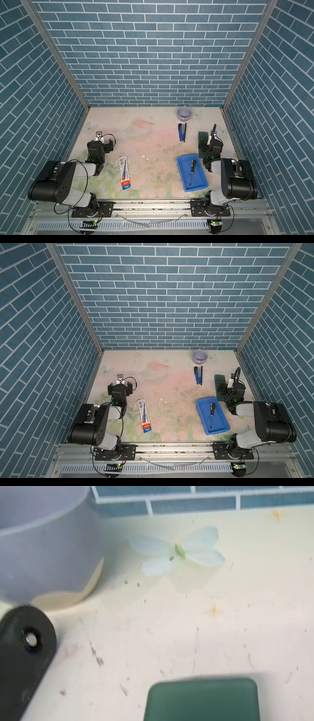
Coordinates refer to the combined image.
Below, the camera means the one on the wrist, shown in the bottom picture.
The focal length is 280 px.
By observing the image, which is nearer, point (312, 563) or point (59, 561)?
point (59, 561)

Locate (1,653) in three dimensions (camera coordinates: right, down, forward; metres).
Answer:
(-0.092, 0.032, 0.218)

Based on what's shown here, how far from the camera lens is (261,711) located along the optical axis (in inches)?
6.99

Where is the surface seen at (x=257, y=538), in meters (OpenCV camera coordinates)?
(0.121, -0.075, 0.341)

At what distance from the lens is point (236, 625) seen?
9.59 inches

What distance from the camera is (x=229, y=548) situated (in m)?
0.335

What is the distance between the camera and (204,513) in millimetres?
402

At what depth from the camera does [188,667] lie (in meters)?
0.220

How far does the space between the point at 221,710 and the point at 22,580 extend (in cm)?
17.6

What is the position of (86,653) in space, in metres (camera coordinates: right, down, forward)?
(-0.052, 0.039, 0.254)

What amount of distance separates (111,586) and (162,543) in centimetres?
8.5

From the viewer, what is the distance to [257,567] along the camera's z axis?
0.300m

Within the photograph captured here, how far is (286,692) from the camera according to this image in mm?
184

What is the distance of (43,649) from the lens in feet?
0.810

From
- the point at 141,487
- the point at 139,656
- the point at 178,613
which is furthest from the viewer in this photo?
the point at 141,487

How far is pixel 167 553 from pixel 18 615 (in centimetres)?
16.1

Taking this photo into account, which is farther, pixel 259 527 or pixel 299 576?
pixel 259 527

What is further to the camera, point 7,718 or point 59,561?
point 59,561

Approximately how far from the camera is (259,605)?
0.844 ft

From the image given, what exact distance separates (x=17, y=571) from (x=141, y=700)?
0.123m

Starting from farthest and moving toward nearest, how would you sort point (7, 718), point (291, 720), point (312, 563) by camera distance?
point (312, 563)
point (7, 718)
point (291, 720)

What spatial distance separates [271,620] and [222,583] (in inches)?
2.74

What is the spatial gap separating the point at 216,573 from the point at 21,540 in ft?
0.524
